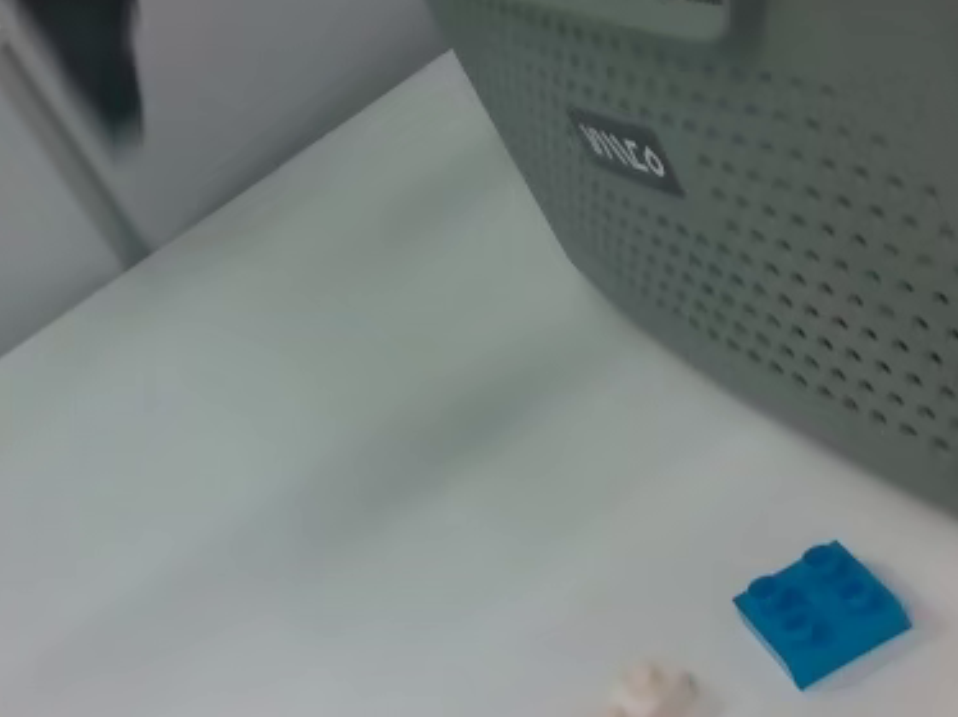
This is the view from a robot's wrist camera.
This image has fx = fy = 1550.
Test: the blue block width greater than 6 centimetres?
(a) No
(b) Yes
(a) No
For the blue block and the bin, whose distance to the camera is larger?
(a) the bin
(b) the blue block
(b) the blue block
